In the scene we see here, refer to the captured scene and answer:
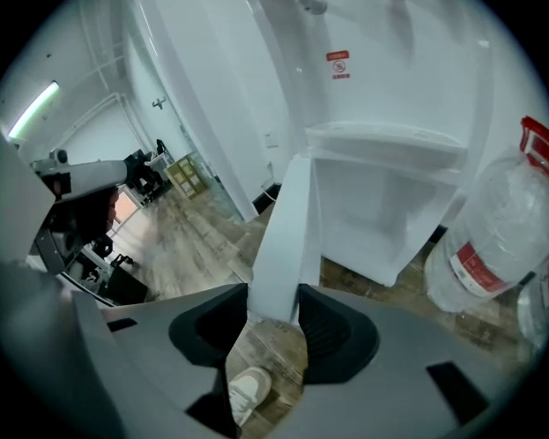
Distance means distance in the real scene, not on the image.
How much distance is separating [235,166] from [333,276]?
0.650 m

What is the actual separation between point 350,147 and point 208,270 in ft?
2.557

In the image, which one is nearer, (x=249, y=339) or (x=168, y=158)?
(x=249, y=339)

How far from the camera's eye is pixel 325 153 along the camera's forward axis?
0.675ft

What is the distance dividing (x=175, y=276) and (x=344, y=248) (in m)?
0.940

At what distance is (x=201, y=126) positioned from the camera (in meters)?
0.450

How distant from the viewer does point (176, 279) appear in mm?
673

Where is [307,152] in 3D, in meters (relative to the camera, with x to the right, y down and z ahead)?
(0.064, -0.128, 0.237)

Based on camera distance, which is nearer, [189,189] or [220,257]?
[220,257]

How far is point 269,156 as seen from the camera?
706mm

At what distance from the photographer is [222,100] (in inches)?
17.85

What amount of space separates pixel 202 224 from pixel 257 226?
0.532 meters

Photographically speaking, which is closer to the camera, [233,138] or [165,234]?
[233,138]

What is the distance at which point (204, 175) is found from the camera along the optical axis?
4.971 ft

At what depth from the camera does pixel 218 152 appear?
0.542m

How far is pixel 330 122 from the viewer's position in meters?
0.191

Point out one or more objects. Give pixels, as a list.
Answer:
- door (285, 234)

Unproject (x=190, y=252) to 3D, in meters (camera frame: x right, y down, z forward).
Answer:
(-0.568, 0.225, 0.803)
